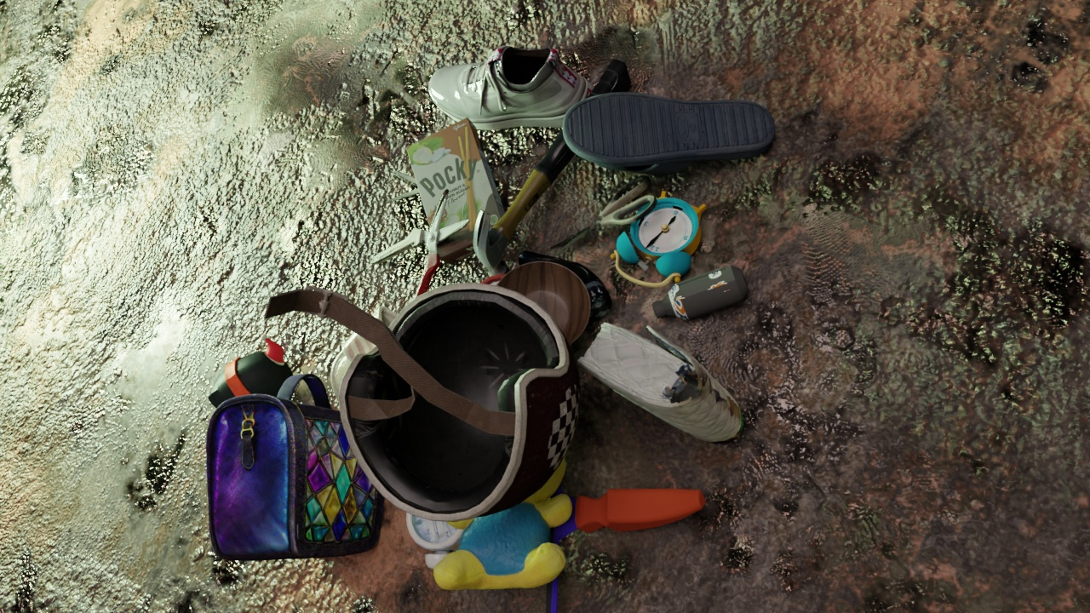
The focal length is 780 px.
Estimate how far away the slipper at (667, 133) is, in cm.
99.5
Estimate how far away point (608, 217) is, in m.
0.993
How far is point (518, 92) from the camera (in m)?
1.046
